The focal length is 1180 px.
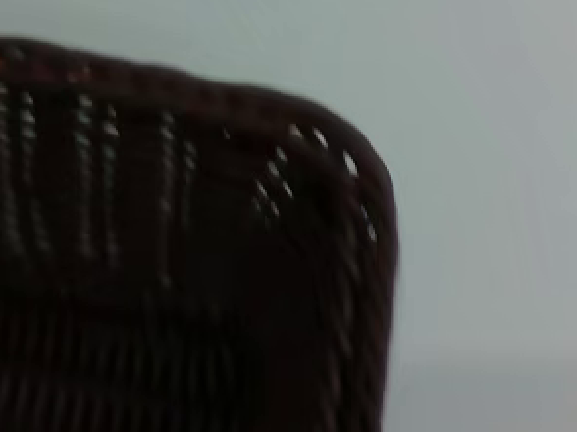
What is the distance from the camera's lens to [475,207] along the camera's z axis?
1.363 ft

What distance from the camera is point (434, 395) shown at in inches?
14.92

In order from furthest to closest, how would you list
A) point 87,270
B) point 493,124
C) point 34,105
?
point 493,124 → point 87,270 → point 34,105

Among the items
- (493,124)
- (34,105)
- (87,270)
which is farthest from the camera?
(493,124)

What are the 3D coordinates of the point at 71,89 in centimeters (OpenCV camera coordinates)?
(-5.8, -3.4, 31.3)

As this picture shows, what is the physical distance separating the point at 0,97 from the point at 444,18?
20.1cm

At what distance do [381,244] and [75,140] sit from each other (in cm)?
9.4

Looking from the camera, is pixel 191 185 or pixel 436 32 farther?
pixel 436 32

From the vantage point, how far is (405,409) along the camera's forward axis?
37.6 centimetres

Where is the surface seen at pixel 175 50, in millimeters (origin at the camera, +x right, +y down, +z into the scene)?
(-42, -62, 443)

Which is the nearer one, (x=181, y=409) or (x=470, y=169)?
(x=181, y=409)

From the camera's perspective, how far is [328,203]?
0.303 m

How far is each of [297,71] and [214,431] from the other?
14.5 cm

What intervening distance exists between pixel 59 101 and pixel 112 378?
95 mm

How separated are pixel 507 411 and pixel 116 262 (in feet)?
0.422

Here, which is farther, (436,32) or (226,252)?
(436,32)

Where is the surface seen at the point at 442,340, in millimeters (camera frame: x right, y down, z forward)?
(49, 40, 389)

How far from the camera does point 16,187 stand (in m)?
0.346

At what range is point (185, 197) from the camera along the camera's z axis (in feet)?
1.106

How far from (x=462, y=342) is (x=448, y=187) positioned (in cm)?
5.9

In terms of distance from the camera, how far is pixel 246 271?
0.352 metres

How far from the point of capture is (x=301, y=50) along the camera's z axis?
1.464 ft

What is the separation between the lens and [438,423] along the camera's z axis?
0.375 metres
